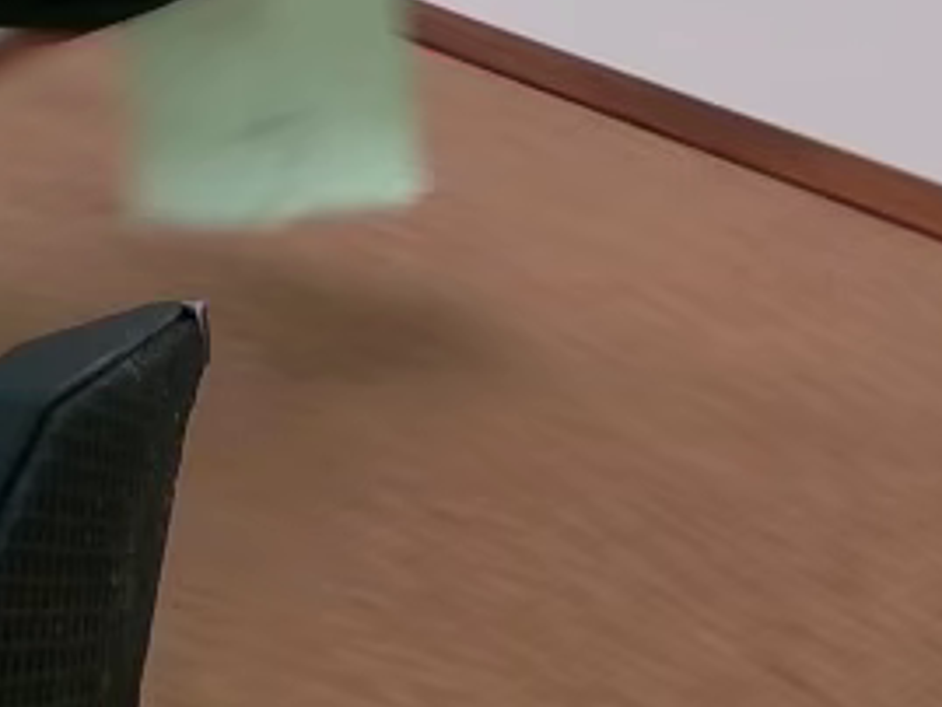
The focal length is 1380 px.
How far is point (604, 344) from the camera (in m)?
0.28
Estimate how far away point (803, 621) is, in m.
0.22
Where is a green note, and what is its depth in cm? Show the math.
Pixel: (271, 78)
Opposite edges: (126, 39), (401, 6)
Size in the image = √((401 - 126)² + (39 - 6)²) = 277 px
Physical size ≈ 5.0 cm
Distance = focal length · physical size / size in the image = 1380 · 5.0 / 277 = 24.9 cm
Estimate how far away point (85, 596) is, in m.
0.08
